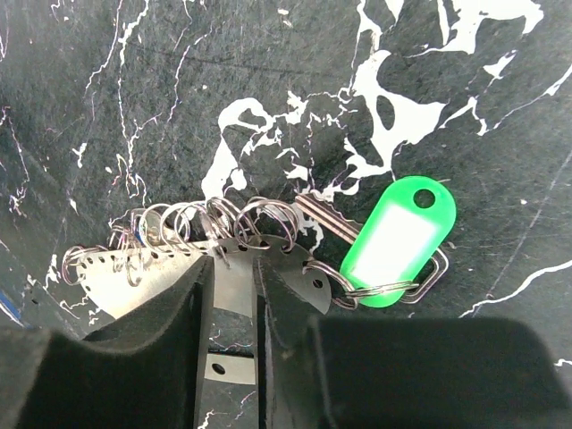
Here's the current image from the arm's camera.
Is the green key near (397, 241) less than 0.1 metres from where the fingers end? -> Yep
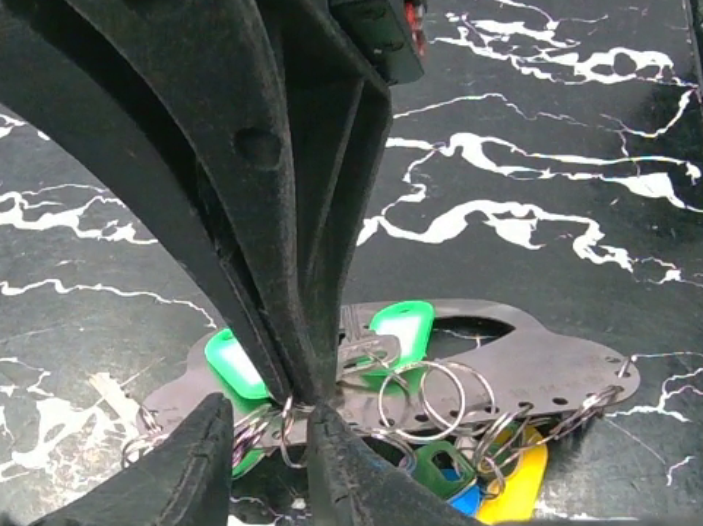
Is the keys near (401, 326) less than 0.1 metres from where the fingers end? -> Yep
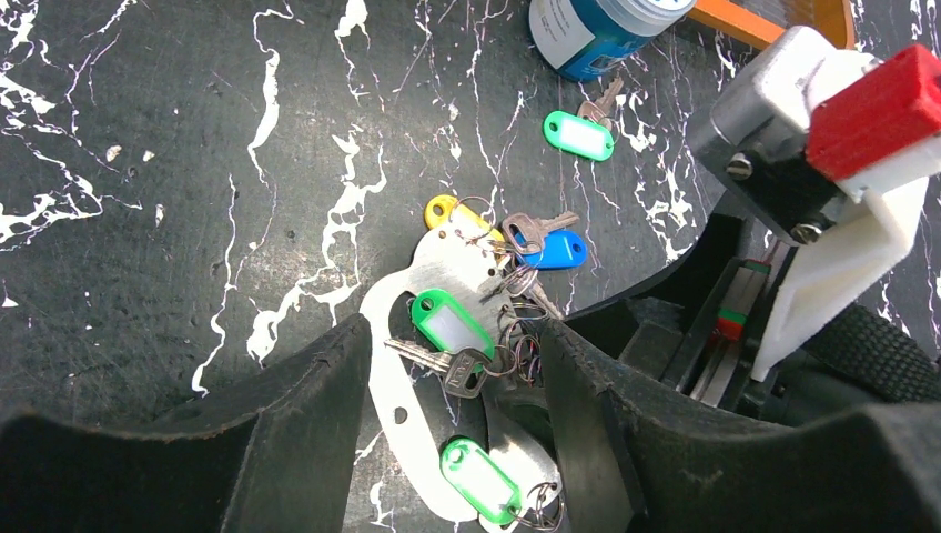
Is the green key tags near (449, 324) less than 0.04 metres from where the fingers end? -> Nope
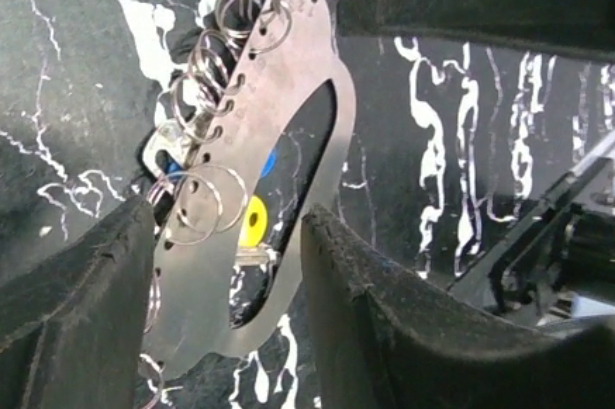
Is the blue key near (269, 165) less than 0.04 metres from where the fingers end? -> Nope
